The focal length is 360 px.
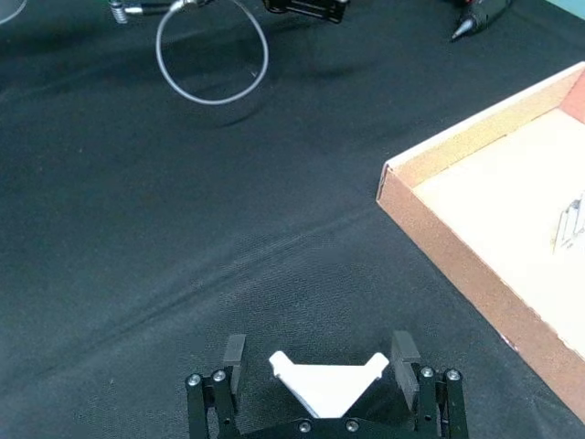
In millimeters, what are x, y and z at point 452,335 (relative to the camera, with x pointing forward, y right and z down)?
(204, 91, 66)

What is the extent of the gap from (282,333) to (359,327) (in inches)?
1.75

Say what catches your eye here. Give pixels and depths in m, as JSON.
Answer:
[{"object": "silvery angle iron", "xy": [328, 387], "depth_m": 0.158}, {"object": "tan cardboard box", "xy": [475, 275], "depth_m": 0.196}]

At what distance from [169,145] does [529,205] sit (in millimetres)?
272

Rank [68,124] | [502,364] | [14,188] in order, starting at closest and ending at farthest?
[502,364], [14,188], [68,124]

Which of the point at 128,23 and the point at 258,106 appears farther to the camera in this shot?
the point at 128,23

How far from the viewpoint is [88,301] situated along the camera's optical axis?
219 millimetres

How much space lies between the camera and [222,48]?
36.2 centimetres

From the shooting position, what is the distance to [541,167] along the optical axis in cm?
26.8

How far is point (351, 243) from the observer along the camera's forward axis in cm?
23.8

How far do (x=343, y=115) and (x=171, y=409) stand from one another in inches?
9.72

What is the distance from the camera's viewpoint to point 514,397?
18.6cm

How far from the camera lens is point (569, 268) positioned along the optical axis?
22.3cm

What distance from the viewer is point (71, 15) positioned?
0.398 m

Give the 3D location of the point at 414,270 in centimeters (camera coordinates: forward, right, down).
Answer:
(22.6, 7.7, 3.2)

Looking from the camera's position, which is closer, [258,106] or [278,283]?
[278,283]

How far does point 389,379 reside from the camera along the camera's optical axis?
0.192 metres

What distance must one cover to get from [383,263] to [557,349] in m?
0.097
